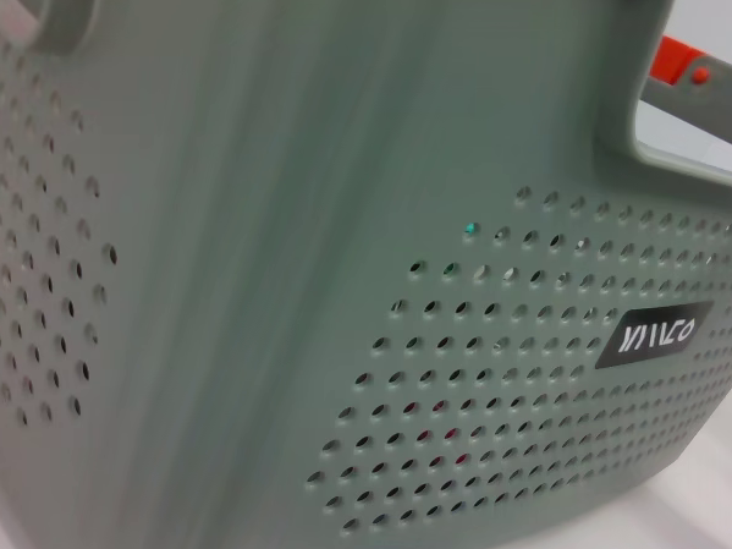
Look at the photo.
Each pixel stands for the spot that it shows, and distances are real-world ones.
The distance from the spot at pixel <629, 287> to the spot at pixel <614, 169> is 5.2 cm.
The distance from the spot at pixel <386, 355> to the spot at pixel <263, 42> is 7.5 cm.
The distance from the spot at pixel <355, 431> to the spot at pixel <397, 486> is 3.3 cm.
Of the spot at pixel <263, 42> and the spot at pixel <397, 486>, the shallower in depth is the spot at pixel <263, 42>.
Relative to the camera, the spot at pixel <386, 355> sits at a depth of 16.9 cm.
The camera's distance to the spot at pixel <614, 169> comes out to 17.2 cm.
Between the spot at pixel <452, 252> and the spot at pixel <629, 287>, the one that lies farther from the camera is the spot at pixel <629, 287>.
